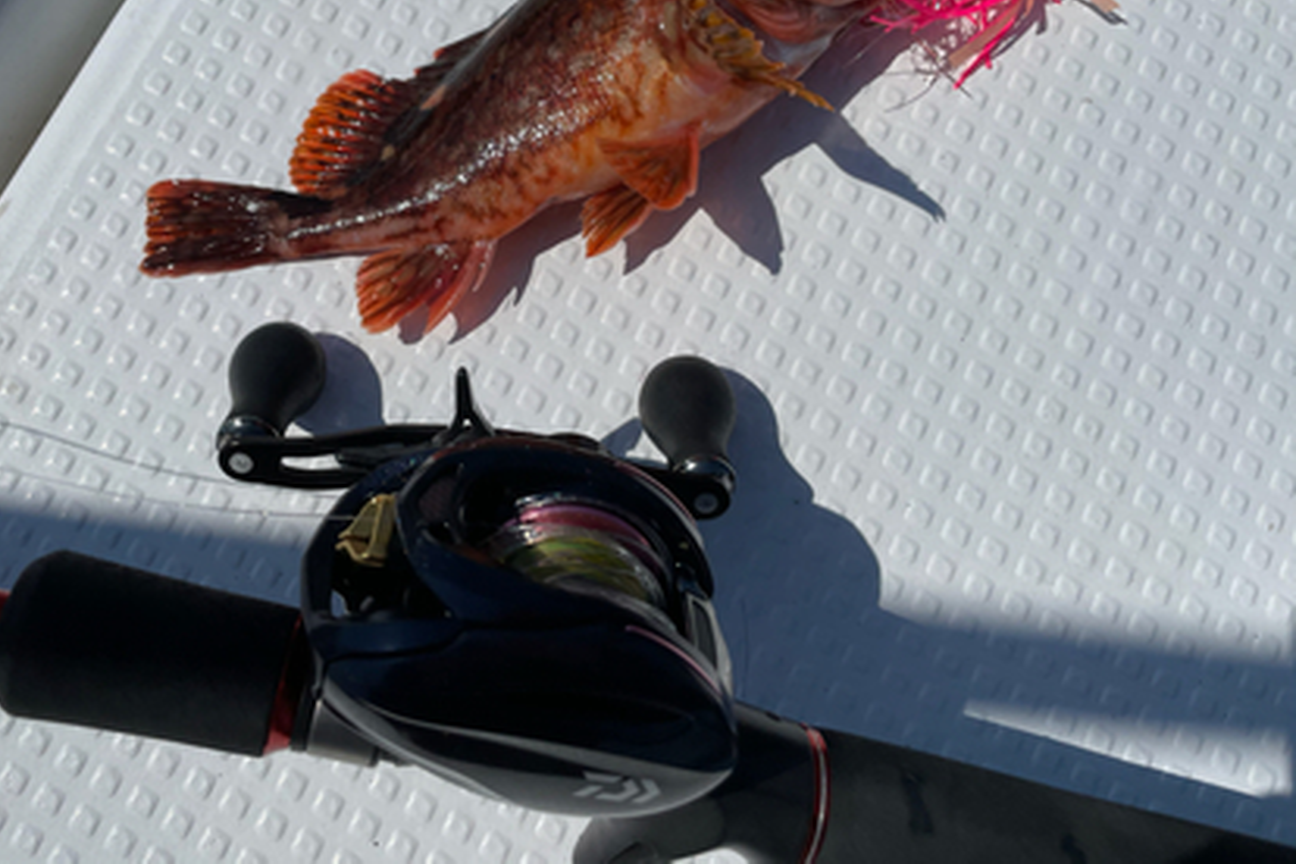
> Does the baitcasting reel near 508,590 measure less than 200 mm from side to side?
Yep.
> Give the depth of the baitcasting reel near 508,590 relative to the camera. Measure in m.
About 0.339 m from the camera.
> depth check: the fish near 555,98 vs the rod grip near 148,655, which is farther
The fish is deeper.
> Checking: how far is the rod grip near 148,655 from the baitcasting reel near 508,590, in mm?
Somewhere around 78 mm.
